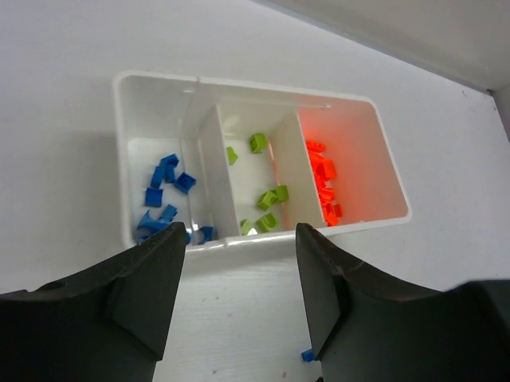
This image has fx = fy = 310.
- Q: how far are the fingertips from the green brick at pixel column 257, row 139?
- 218 millimeters
